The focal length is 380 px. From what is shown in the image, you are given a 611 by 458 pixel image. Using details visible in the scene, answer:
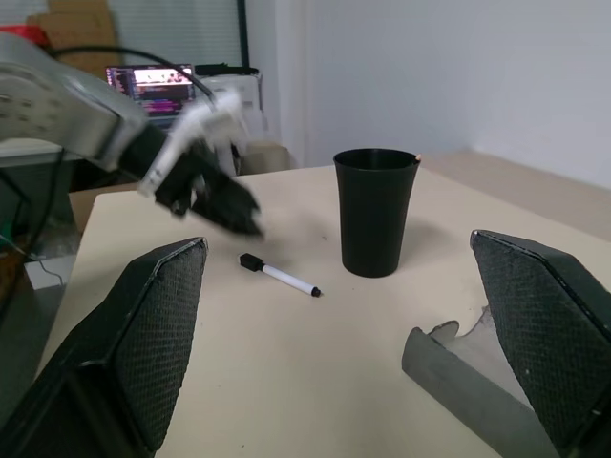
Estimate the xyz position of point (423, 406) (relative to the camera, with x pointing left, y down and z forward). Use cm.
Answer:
(-7.9, 11.4, 23.9)

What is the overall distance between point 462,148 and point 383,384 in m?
0.690

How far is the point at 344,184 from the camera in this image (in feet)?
1.112

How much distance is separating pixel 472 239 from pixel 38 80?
1.007 feet

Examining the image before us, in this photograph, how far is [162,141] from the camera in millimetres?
340

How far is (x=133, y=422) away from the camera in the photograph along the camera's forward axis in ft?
0.203

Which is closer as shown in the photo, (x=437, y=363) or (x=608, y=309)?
(x=608, y=309)

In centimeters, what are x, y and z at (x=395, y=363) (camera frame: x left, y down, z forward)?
(-7.0, 9.8, 27.3)

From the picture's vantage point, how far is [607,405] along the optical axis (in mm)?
58

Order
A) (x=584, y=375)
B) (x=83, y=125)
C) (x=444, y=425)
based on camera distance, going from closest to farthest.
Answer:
1. (x=584, y=375)
2. (x=444, y=425)
3. (x=83, y=125)

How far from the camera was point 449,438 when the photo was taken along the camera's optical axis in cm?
21.9

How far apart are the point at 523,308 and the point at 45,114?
0.332 meters

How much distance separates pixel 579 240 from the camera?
42.7 cm

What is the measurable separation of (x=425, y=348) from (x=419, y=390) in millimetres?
29

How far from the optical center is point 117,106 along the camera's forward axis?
0.314m

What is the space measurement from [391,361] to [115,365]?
25.0cm

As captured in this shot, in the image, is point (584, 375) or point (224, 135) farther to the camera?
point (224, 135)

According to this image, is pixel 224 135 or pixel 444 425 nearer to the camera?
pixel 444 425

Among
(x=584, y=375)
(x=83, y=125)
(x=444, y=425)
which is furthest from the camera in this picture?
(x=83, y=125)

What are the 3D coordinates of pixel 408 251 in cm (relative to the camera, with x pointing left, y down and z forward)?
(-12.0, 2.5, 42.0)

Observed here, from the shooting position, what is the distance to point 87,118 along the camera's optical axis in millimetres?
298

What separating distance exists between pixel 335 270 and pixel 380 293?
0.188 ft

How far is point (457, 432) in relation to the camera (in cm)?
22.1
